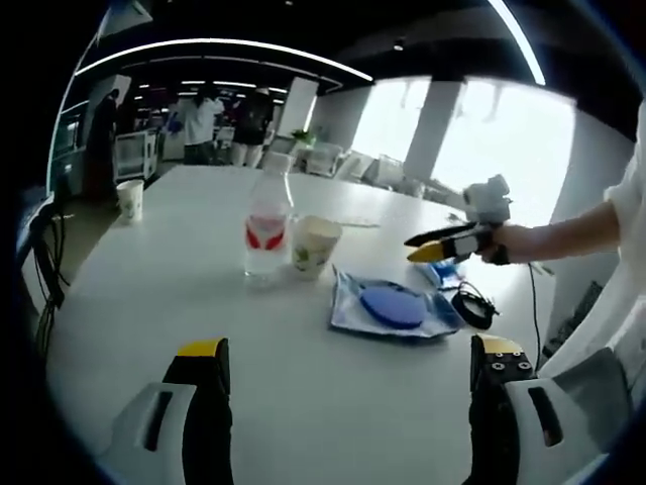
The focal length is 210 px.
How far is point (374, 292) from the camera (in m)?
0.326
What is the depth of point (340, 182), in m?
1.131
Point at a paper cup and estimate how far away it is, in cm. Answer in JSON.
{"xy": [317, 234], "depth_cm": 28.8}
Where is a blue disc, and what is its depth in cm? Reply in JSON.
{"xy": [396, 308], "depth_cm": 30.1}
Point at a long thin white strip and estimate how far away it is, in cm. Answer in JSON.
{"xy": [339, 66], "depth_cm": 309.5}
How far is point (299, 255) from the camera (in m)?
0.305
